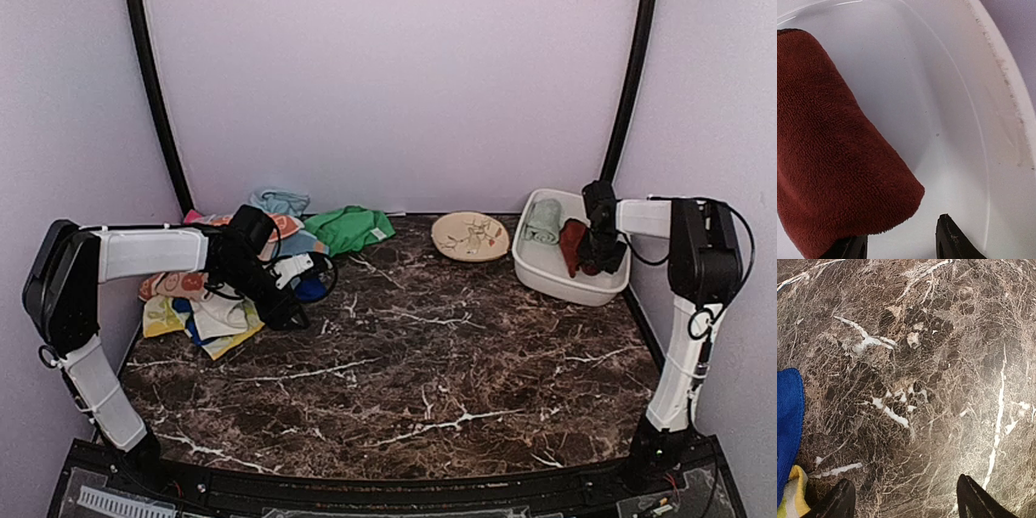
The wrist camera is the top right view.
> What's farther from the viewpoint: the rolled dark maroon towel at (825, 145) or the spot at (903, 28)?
spot at (903, 28)
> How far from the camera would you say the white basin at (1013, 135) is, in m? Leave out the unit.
0.081
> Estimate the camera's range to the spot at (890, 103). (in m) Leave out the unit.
0.149
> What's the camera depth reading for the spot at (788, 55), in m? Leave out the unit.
0.082
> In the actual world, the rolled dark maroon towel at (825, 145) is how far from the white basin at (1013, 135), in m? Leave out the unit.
0.088
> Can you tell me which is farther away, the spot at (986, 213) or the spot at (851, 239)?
spot at (986, 213)
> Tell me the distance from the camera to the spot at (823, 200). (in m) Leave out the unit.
0.068
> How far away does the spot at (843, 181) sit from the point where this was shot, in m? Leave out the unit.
0.070
